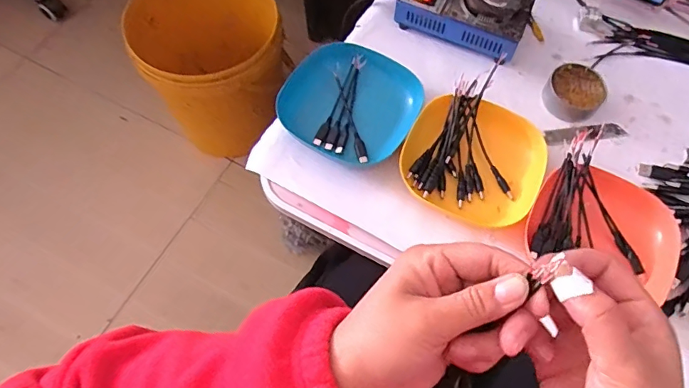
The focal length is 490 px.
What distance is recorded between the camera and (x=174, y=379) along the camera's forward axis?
0.982ft

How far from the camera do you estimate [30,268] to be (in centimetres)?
103.6

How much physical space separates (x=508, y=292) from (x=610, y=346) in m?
0.05

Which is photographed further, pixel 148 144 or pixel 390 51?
pixel 148 144

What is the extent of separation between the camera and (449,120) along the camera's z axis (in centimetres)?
50.7

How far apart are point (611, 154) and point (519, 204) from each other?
0.441 feet

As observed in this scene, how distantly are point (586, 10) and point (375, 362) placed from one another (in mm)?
546

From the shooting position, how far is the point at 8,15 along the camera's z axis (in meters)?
1.27

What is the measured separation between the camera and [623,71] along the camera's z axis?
565 mm

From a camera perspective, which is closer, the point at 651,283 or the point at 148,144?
the point at 651,283

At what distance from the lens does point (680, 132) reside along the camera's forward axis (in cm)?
52.6

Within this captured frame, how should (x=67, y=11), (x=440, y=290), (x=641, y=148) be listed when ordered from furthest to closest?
(x=67, y=11) → (x=641, y=148) → (x=440, y=290)

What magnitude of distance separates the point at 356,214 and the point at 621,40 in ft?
1.34

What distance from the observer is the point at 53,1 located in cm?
127.1

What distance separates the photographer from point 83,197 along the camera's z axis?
3.715 feet

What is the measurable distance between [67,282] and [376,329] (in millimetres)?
949

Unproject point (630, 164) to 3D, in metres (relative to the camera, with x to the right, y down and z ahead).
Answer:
(0.316, -0.032, 0.509)

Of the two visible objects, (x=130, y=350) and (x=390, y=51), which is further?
(x=390, y=51)

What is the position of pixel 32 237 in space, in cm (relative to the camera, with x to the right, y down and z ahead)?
(-65.1, 9.0, 108.2)

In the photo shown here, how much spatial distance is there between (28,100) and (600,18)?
49.88 inches

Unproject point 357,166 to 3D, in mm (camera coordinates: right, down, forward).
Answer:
(15, -29, 508)

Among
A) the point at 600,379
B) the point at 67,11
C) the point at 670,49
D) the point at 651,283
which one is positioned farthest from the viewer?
the point at 67,11

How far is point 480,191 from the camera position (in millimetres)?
490
